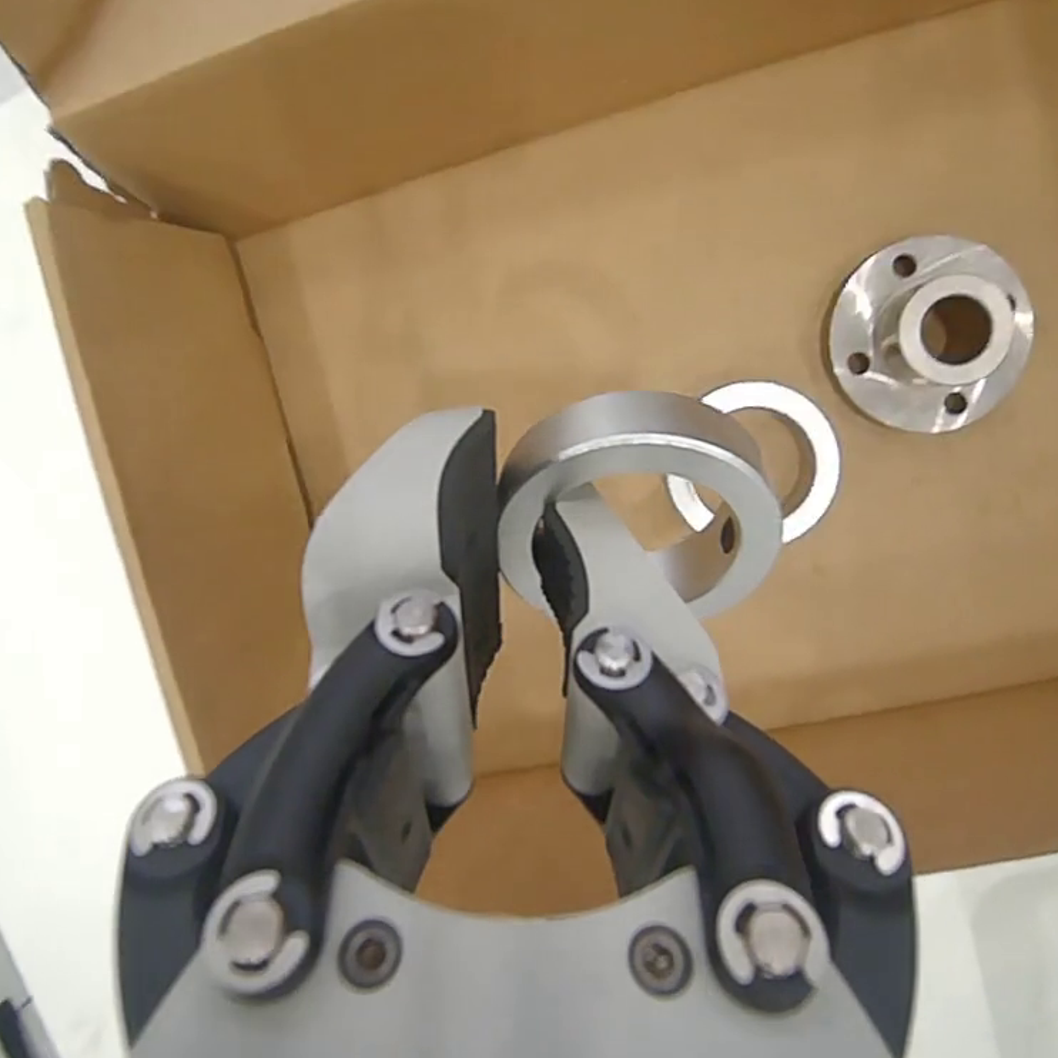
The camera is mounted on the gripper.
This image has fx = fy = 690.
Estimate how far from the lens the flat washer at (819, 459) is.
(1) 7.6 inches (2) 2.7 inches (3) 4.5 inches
(1) 7.6 inches

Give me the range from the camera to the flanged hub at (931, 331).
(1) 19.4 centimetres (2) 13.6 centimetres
(1) 19.4 centimetres

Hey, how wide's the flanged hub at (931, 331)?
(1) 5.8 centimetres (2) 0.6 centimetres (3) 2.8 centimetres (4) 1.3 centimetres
(1) 5.8 centimetres

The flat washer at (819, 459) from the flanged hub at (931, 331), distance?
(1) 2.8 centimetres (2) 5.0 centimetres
(2) 5.0 centimetres

